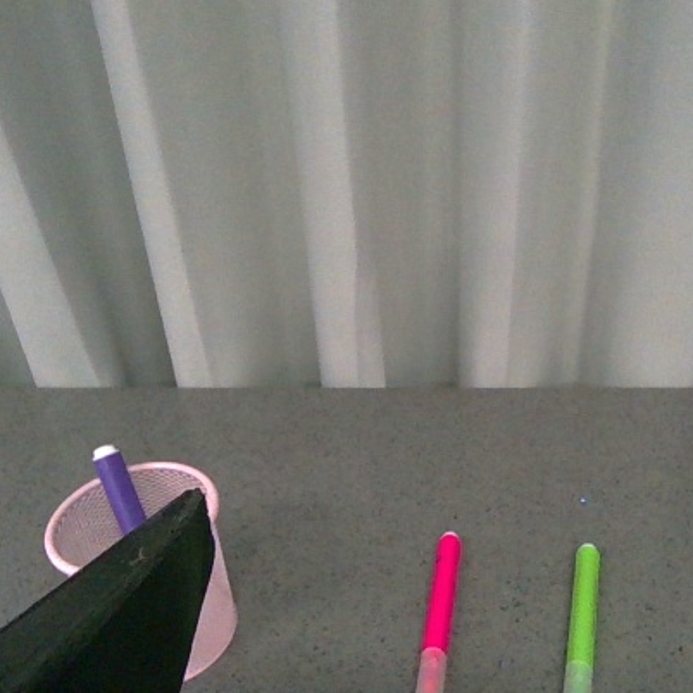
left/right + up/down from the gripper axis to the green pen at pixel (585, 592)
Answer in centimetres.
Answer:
Shift 9.2 cm right and 27.4 cm down.
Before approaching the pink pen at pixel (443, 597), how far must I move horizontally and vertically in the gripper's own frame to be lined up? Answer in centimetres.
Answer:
Shift 0.3 cm right and 27.5 cm down.
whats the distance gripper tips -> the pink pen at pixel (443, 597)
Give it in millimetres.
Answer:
My estimate: 354 mm.
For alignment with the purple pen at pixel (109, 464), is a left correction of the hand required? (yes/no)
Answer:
yes
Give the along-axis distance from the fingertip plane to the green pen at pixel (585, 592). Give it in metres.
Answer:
I'd say 0.225 m.
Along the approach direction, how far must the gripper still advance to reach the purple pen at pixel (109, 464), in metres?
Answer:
0.182 m.
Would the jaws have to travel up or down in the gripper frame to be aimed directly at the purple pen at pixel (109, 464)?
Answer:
Move down.
